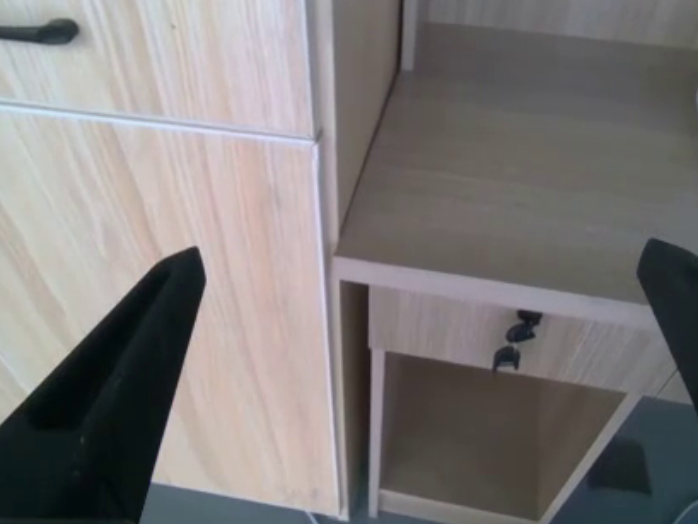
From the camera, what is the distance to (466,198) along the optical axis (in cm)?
51.2

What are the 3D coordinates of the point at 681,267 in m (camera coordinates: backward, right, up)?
(-0.112, 0.067, -0.001)

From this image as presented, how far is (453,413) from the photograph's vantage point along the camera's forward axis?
94.8 centimetres

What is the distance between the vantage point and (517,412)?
0.948m

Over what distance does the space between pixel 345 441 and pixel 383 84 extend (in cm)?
43.7

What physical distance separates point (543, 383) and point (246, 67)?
0.774 m

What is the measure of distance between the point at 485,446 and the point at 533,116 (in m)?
0.556

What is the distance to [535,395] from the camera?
3.177 ft

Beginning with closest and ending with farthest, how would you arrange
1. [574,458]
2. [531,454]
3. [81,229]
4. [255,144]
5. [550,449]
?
1. [255,144]
2. [81,229]
3. [574,458]
4. [550,449]
5. [531,454]

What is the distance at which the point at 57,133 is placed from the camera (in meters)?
0.445

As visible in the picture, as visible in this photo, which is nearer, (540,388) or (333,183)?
(333,183)

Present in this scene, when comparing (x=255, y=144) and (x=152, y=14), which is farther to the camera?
(x=255, y=144)

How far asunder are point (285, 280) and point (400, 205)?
0.122 metres

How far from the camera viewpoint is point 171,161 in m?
0.436

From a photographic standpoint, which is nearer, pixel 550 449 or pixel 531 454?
pixel 550 449

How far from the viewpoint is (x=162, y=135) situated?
42.0cm

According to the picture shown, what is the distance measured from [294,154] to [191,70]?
85mm

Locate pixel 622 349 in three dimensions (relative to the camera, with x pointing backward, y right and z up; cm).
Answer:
(-48.0, 23.7, -7.6)

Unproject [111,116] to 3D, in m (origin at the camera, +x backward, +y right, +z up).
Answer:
(-0.422, -0.174, 0.106)

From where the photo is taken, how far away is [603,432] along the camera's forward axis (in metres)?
0.600

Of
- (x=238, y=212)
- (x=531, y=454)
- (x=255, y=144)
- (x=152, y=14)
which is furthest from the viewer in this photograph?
(x=531, y=454)

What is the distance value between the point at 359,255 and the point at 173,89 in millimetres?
186

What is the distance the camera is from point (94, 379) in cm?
9.2
